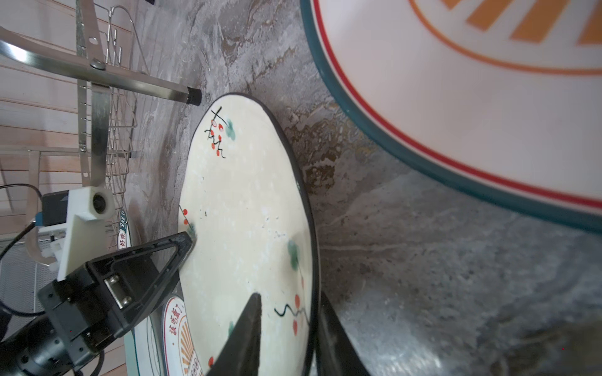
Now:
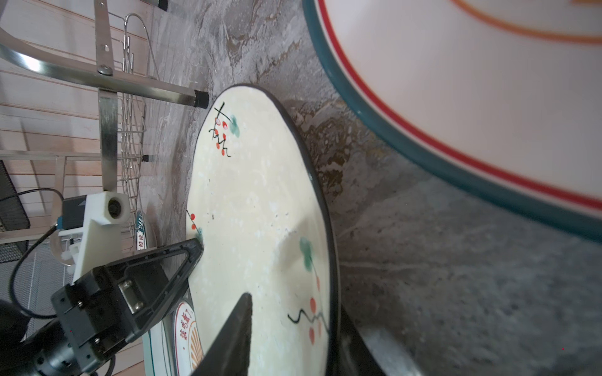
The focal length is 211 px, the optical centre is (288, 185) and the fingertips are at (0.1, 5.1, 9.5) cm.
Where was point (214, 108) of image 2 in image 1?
[211, 111]
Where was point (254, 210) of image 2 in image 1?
[247, 211]
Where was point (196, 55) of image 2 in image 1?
[187, 52]
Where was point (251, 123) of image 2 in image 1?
[247, 129]
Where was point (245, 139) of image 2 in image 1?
[240, 143]
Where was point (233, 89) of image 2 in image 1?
[230, 96]
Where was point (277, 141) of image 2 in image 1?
[270, 149]
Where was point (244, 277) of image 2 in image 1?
[234, 273]
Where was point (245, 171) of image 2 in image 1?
[239, 173]
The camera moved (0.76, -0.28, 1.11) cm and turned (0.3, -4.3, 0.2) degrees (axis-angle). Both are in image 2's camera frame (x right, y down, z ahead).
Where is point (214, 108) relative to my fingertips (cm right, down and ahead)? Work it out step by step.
Match in image 1: (211, 111)
Lens distortion: small
With the camera's turn undone = (211, 111) rotated by (-0.3, 4.3, -0.2) degrees = (228, 114)
Disparity in x = 228 - 214 = 14 px
Pixels from centre = 228 - 288 = -60 px
Depth = (focal length · move right - pixels from centre · move ahead) / disparity = (211 · 0.76 - (-60) · 1.11) / 14 = (160.36 - (-66.6)) / 14 = 226.96 / 14 = 16.2 cm
Right of the camera ≈ -5.7 cm
Down from the camera ≈ -5.5 cm
From the fingertips = (right, down, depth) - fingertips = (-5.7, -5.5, 16.2) - (0.1, 5.1, 9.5) = (-5.8, -10.6, 6.7) cm
Between the fingers? no
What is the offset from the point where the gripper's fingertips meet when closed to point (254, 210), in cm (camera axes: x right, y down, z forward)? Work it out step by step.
Match in image 1: (247, 211)
Lens distortion: small
With the camera's turn undone = (247, 211) rotated by (-0.3, 4.3, -0.2) degrees = (263, 212)
Disparity in x = 263 - 254 = 9 px, too small to triangulate
Estimated depth ≈ 14.1 cm
Right of the camera = (x - centre x) · depth / focal length = (254 - 288) · 14.1 / 211 = -2.3 cm
Down from the camera = (y - centre y) · depth / focal length = (210 - 185) · 14.1 / 211 = 1.7 cm
From the fingertips = (right, down, depth) - fingertips = (-2.3, 1.7, 14.1) - (0.1, 5.1, 9.5) = (-2.4, -3.4, 4.6) cm
Between the fingers? no
